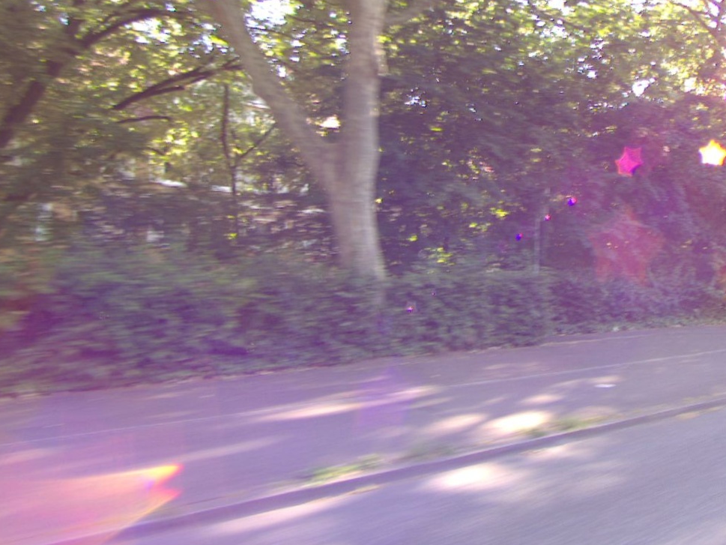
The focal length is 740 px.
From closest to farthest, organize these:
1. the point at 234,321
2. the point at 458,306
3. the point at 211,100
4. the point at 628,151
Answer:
the point at 234,321, the point at 458,306, the point at 628,151, the point at 211,100

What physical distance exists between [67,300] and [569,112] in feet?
38.1

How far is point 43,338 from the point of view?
8390 mm

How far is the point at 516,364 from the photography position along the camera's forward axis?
10175mm

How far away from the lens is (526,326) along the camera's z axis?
1245 cm

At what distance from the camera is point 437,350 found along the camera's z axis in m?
11.3

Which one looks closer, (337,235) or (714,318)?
(337,235)

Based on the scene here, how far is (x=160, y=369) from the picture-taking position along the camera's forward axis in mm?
9028

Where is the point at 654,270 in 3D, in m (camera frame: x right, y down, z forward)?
(7.16, -0.04, 17.59)

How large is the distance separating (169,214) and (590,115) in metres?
12.3

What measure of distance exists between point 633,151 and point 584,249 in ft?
9.68

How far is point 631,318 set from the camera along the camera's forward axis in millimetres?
17198

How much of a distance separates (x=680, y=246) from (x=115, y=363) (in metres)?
15.0

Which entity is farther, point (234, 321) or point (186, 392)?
point (234, 321)

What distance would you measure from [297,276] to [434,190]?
426 cm

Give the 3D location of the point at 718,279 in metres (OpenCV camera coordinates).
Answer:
(9.34, 0.19, 18.55)

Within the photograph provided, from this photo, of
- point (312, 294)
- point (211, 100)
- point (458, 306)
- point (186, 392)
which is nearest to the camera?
point (186, 392)

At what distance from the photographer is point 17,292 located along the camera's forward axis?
8.08 m

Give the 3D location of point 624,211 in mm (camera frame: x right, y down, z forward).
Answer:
(6142, -1380, 16849)

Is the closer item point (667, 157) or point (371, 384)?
point (371, 384)

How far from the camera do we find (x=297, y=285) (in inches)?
398

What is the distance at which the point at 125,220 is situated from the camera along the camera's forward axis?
40.5ft

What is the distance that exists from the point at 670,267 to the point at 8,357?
1593 cm
